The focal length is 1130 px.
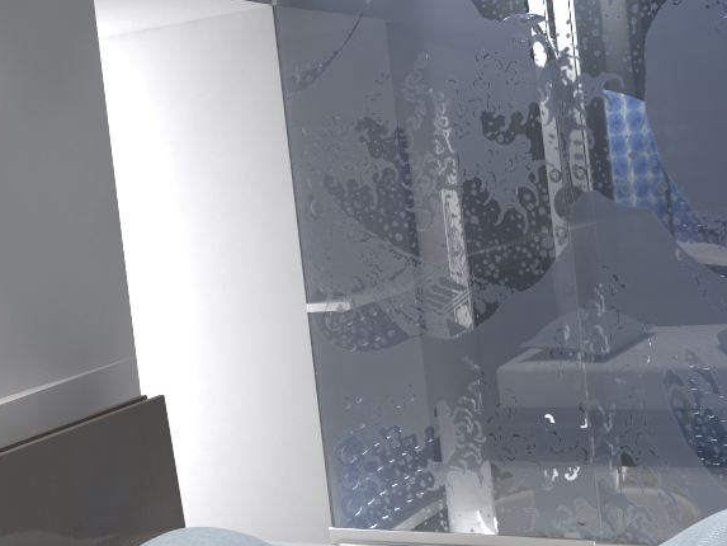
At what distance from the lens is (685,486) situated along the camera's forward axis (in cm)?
354

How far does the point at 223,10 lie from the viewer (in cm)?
409

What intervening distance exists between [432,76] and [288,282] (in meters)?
0.96

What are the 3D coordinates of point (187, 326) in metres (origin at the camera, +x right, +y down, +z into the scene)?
(-0.68, 0.21, 4.44)

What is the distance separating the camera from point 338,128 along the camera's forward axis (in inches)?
157

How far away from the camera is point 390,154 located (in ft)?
12.8

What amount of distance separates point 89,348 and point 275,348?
1178 mm

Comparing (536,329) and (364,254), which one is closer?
(536,329)

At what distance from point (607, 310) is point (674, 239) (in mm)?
319

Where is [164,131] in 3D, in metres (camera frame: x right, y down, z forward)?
(-0.77, -0.55, 4.37)

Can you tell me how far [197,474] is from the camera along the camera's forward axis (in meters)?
4.51

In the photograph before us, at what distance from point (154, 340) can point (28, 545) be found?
1.93m

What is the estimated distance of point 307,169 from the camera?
4064 millimetres

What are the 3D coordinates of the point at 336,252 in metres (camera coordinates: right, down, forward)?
(-0.09, -0.08, 4.05)

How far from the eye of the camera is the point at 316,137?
4029mm

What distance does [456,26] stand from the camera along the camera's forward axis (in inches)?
146

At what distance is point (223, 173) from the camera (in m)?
4.26

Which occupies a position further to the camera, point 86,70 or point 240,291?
point 240,291

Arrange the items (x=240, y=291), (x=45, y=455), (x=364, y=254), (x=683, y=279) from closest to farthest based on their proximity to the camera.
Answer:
(x=45, y=455)
(x=683, y=279)
(x=364, y=254)
(x=240, y=291)

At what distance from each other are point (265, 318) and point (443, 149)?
3.22 ft

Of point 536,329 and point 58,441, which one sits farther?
point 536,329

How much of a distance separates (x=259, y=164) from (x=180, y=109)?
408 millimetres

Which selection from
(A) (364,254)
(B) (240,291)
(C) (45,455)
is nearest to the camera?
(C) (45,455)
